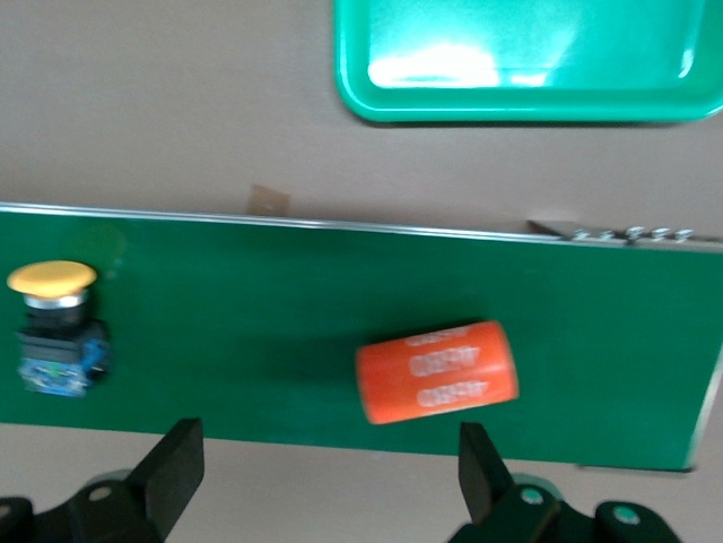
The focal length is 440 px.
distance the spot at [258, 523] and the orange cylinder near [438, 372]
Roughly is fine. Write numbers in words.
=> Twenty-eight centimetres.
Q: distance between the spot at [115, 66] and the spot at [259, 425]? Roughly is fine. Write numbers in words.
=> Twenty-six centimetres.
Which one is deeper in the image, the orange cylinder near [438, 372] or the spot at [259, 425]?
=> The spot at [259, 425].
